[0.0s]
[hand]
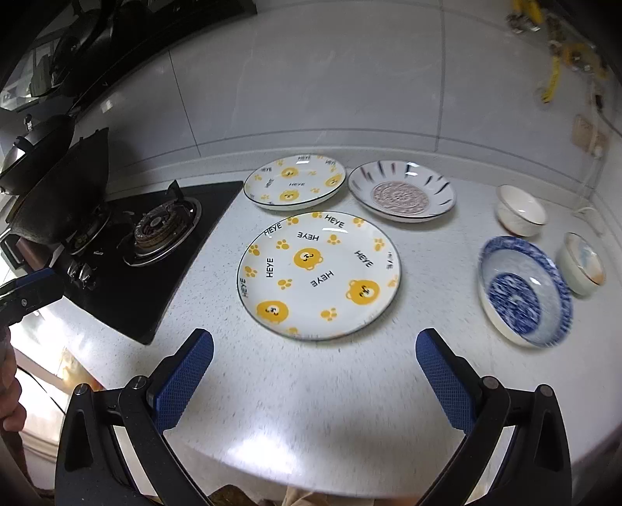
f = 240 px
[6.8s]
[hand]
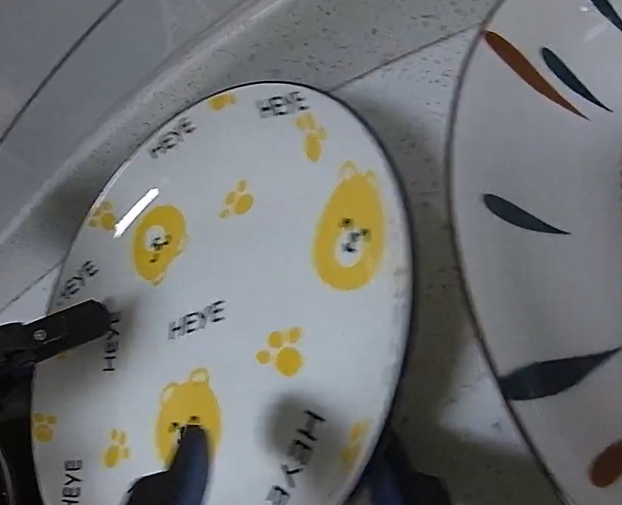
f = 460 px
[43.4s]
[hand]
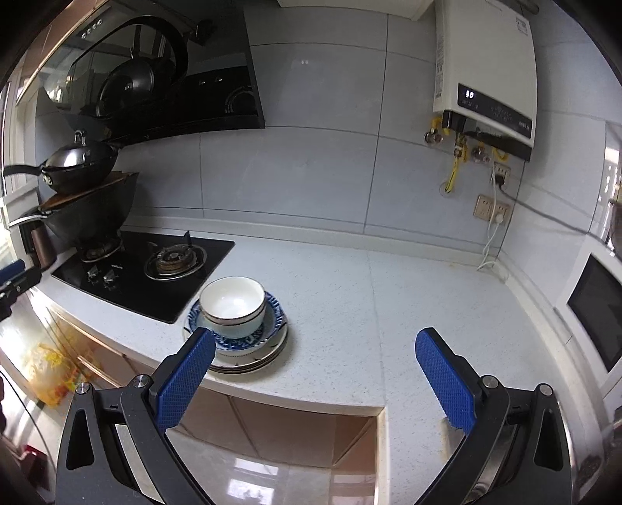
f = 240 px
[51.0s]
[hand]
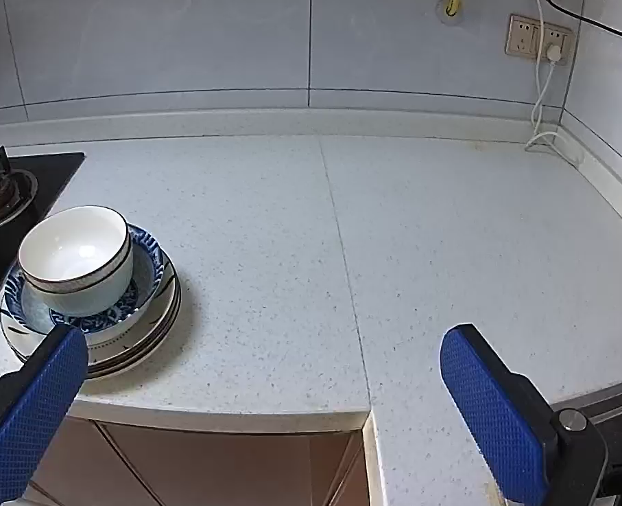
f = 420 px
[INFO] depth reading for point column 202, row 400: 36.5cm
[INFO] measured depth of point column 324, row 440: 41.8cm
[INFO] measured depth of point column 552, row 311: 46.7cm
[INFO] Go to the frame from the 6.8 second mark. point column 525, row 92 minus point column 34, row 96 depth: -11.7cm
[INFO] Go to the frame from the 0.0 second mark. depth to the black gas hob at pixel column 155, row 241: 38.9cm
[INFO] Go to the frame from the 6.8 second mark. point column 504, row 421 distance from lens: 10.9cm
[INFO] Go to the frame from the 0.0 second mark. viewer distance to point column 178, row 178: 59.7cm
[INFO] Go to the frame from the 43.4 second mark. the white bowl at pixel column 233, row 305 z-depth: 37.4cm
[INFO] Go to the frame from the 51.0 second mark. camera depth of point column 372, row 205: 61.8cm
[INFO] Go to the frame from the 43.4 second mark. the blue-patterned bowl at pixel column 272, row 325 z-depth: 40.2cm
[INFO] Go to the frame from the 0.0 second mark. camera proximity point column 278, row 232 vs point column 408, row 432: Point column 408, row 432
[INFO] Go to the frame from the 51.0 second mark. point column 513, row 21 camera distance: 67.0cm
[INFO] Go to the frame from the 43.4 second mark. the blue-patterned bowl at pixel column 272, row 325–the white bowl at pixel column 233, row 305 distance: 7.7cm
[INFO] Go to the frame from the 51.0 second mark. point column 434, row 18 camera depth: 66.8cm
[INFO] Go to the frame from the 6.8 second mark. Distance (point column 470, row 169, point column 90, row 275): 20.8cm
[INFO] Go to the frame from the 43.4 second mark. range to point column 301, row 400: 34.3cm
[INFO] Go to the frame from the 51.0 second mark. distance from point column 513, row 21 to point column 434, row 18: 17.4cm
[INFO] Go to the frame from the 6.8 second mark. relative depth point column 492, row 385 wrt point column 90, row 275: -12.1cm
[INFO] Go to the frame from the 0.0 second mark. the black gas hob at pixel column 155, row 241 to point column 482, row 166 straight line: 71.5cm
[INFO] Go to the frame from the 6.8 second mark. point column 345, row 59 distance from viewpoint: 20.0cm
